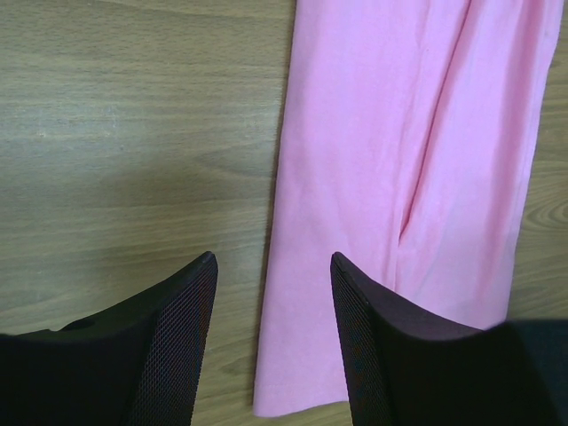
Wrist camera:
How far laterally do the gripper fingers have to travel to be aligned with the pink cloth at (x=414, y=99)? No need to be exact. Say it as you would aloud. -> ten centimetres to the right
